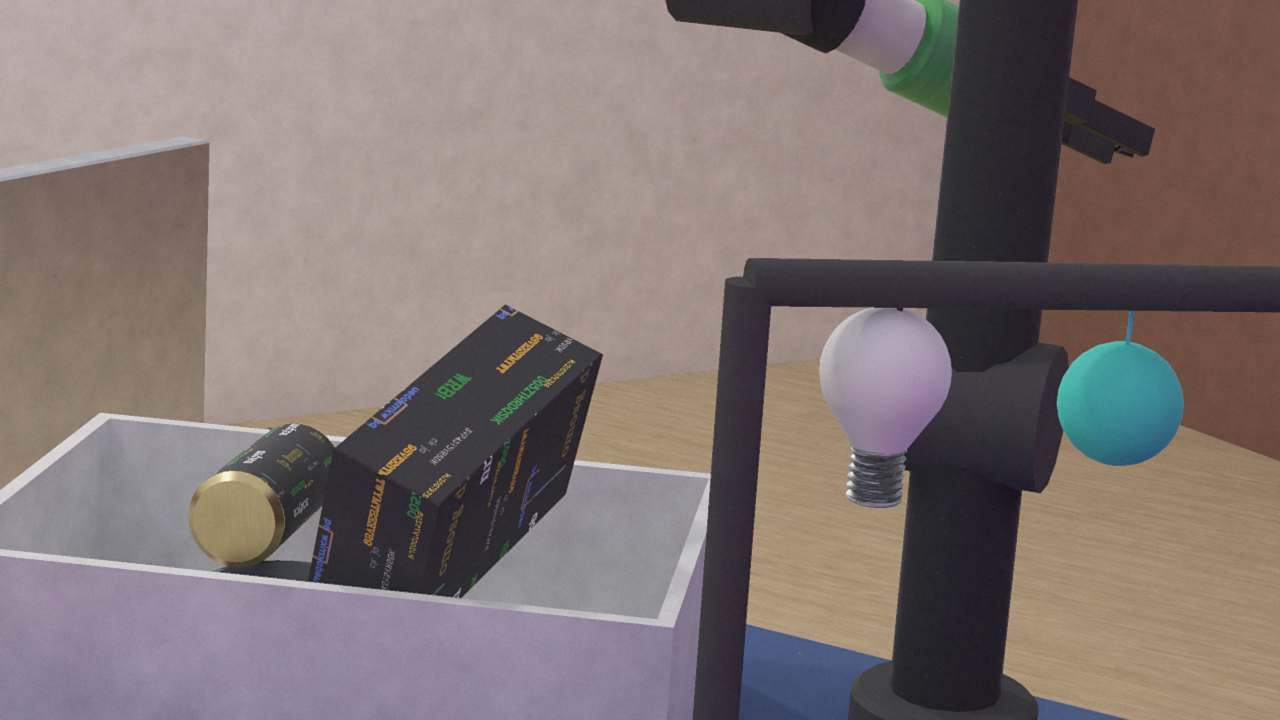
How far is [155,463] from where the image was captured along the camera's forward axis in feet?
4.958

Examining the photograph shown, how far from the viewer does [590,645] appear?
1.233m

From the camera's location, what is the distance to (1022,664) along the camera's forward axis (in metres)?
3.952

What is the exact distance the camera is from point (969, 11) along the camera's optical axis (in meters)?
1.299

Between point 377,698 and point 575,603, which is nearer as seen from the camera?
point 377,698

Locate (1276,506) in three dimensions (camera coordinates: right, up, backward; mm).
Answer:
(1230, -283, -4864)

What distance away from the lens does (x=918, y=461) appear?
134.5 centimetres

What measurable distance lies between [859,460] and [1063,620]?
3.117m

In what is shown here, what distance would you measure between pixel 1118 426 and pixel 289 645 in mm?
425

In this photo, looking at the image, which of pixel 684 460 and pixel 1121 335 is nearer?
pixel 684 460

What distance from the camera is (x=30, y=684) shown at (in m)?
1.279

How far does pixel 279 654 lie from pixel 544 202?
4.011m

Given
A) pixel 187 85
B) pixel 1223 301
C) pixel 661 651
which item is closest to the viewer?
pixel 1223 301

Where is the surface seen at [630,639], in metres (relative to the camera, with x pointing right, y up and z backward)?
(-0.005, -0.137, -1.230)

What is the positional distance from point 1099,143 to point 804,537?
2830 mm

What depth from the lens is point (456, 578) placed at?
1303 millimetres

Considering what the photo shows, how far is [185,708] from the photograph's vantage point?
50.02 inches
